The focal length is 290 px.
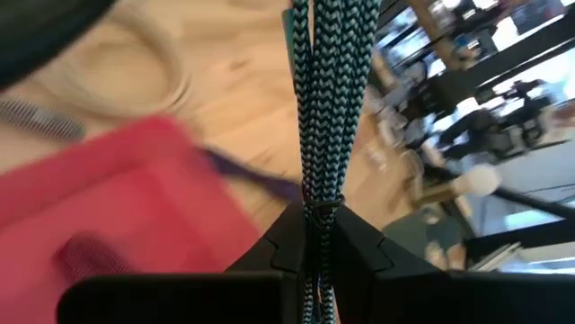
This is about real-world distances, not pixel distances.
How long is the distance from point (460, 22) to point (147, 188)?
2.07 m

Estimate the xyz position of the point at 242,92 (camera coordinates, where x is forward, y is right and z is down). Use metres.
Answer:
(0.397, -0.064, -0.099)

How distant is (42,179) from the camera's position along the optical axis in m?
0.20

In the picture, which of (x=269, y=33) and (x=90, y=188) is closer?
(x=90, y=188)

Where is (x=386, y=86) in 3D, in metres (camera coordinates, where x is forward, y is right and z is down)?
(0.720, 0.242, -0.193)

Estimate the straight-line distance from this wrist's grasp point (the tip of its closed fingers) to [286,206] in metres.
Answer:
0.26

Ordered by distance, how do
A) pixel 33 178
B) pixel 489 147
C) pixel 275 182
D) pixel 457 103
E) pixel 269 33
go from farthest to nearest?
pixel 489 147 → pixel 457 103 → pixel 269 33 → pixel 275 182 → pixel 33 178

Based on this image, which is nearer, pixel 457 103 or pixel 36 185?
pixel 36 185

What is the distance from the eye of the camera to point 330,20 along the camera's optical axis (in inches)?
2.60

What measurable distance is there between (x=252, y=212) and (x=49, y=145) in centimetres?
19.6

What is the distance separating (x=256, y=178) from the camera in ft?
1.16

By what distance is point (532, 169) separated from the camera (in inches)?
162.80

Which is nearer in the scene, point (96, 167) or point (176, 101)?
point (96, 167)

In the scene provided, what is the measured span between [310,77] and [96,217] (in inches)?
9.18

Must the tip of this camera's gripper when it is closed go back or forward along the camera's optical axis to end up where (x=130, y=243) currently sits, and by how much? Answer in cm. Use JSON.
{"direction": "forward", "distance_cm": 13.1}

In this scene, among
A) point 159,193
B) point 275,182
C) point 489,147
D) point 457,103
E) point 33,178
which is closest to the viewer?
point 33,178

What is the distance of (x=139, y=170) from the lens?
0.27 m

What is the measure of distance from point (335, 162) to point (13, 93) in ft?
0.92

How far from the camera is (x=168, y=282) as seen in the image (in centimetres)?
3.5

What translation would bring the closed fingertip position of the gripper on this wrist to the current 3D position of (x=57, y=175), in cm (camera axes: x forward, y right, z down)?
(9.6, -17.5, -1.2)

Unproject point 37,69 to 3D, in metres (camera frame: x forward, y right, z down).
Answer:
(0.243, -0.213, -0.080)

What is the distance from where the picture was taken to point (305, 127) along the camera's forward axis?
77 mm

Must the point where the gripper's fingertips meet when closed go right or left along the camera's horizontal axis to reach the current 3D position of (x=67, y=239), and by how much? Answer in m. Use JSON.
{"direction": "left", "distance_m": 0.174}

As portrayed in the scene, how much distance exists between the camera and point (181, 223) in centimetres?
27.5

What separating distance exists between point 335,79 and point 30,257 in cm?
24.2

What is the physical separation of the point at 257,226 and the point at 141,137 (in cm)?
15.3

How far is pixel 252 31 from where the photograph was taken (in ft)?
1.52
